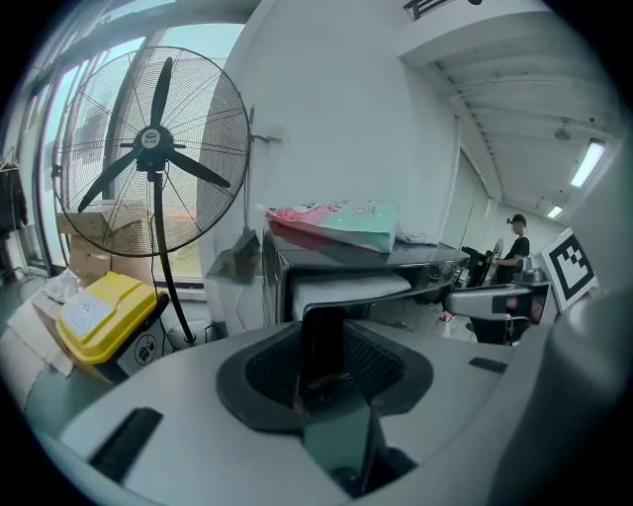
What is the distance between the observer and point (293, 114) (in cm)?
64.1

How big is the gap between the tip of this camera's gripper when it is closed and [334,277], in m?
0.05

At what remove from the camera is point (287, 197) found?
808 mm

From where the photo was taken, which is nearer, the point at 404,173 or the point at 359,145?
the point at 359,145

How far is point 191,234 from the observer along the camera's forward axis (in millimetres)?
488

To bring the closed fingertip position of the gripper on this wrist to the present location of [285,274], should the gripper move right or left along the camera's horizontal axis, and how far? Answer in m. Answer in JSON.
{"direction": "left", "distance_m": 0.039}

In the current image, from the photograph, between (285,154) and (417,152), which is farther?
(417,152)

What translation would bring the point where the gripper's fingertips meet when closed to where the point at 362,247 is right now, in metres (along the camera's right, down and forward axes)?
(0.058, -0.058, 0.104)

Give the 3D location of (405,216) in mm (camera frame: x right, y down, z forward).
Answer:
(799, -307, 1231)

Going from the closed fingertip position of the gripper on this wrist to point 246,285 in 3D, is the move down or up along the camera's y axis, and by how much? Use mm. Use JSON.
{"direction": "down", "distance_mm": 111}

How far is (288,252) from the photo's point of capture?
15.7 centimetres

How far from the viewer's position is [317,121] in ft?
2.30

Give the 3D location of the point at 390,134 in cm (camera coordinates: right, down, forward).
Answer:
(54.4, -86.6, 88.5)

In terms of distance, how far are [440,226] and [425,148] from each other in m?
0.98

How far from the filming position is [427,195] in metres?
1.27

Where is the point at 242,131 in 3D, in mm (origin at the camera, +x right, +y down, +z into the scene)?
(-315, -504, 496)

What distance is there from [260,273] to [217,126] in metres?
0.71

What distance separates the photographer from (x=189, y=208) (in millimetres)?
486

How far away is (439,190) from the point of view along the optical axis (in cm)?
133.8

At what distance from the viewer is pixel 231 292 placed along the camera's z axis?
67.6cm

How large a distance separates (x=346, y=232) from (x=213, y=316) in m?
1.12

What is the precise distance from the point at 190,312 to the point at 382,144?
191.8cm

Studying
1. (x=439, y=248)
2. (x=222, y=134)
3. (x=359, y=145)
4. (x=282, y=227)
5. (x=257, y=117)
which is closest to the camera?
(x=282, y=227)

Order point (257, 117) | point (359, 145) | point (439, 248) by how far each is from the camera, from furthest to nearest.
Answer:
1. point (359, 145)
2. point (257, 117)
3. point (439, 248)

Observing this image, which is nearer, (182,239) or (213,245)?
(182,239)

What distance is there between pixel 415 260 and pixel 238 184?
0.68 meters

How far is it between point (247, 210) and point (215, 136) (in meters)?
0.39
